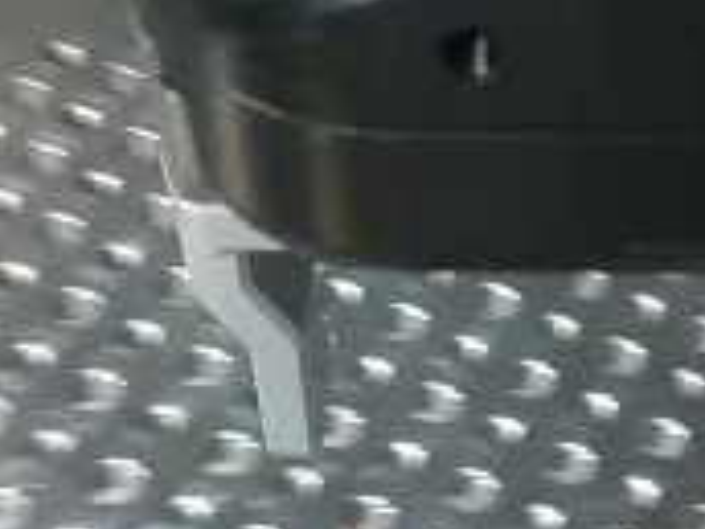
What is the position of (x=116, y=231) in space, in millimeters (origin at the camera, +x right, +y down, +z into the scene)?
(-47, -6, 258)

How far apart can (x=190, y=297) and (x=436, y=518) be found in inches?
2.64

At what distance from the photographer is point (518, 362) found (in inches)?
9.57

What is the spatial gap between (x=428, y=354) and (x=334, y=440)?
2.7cm

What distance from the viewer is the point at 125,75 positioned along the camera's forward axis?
11.31 inches

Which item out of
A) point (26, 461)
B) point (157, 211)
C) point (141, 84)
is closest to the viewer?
point (26, 461)

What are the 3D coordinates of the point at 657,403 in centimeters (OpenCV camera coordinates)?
(6.0, 2.7, 23.9)

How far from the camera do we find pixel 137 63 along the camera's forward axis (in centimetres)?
28.9

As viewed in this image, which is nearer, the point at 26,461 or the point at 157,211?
the point at 26,461

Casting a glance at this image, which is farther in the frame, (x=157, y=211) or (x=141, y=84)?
(x=141, y=84)

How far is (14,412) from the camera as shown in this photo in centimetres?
22.9

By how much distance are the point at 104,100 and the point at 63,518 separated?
10.2cm

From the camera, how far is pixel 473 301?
0.252 metres

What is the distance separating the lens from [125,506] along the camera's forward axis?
0.218 metres

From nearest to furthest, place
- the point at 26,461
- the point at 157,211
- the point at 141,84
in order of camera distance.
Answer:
the point at 26,461 < the point at 157,211 < the point at 141,84

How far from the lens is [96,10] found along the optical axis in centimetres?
29.9

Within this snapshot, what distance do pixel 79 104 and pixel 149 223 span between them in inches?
1.47

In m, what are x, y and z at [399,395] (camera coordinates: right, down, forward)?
(0.009, 0.025, 0.237)

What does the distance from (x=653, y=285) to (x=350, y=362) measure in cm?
6.8

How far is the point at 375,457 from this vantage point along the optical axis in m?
0.228

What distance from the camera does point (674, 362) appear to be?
24.5cm
